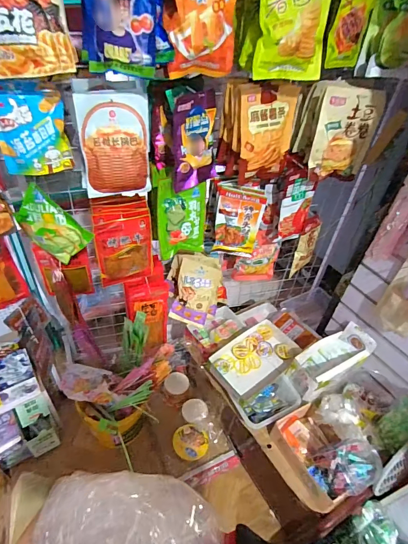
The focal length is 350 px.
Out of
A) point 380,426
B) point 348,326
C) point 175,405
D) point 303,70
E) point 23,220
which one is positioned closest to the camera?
point 303,70

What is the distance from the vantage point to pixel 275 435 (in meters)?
1.040

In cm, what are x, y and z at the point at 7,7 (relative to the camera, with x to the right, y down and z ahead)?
(-32.4, -43.2, 60.2)

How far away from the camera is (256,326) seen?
4.083 feet

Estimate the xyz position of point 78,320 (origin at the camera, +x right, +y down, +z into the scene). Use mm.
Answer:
(-416, 162, 1155)

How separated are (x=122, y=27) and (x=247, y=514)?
1429mm

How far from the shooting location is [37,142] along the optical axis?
0.766m

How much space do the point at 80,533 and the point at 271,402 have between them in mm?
938

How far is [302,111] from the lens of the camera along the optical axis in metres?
1.069

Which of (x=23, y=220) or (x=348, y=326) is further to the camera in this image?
(x=348, y=326)

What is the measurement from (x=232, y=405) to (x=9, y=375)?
769 mm

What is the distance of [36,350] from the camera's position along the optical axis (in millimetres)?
1174

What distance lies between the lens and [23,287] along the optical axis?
1158 millimetres

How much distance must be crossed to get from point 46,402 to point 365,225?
53.35 inches

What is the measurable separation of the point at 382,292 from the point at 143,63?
0.855m

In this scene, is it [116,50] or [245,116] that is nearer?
[116,50]

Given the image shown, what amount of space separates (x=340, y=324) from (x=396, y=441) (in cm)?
38.1

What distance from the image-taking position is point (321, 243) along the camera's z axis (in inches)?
61.57

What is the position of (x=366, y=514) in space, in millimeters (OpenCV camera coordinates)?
(445, 665, 943)

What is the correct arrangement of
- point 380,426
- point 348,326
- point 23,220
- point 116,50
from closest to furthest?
point 116,50 → point 23,220 → point 380,426 → point 348,326

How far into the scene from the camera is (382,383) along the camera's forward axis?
45.18 inches

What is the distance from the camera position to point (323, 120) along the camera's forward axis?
3.203 ft

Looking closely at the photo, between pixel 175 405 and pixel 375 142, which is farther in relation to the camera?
pixel 175 405
